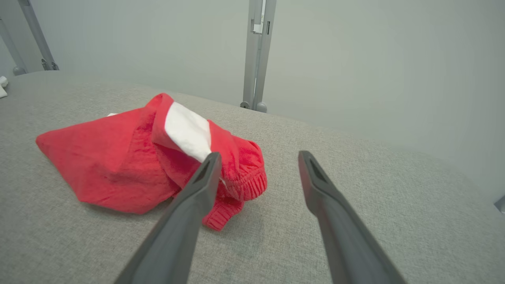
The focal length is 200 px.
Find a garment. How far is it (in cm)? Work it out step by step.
Pixel: (127, 157)
Opposite edges: (141, 213), (165, 94)
Apparent size = sqrt((165 - 141)^2 + (213 - 94)^2) = 121 px
Physical size ≈ 11.2 cm
Depth = focal length * physical size / apparent size = 200 * 11.2 / 121 = 18.5 cm
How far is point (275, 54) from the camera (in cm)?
60.8
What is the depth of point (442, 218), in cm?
23.1
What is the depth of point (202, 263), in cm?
16.2
